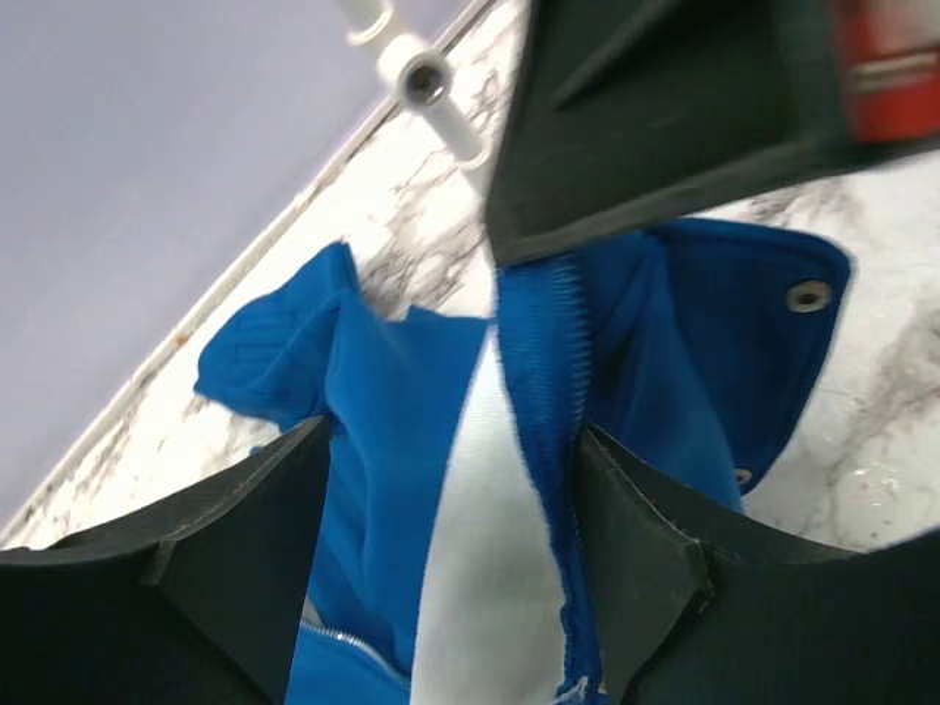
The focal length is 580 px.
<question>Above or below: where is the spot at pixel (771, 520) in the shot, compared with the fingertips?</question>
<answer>Below.</answer>
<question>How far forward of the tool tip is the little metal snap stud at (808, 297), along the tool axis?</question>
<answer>54 mm.</answer>
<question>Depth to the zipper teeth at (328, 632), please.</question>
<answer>303 mm.</answer>
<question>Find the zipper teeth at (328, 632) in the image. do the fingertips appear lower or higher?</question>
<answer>Higher.</answer>
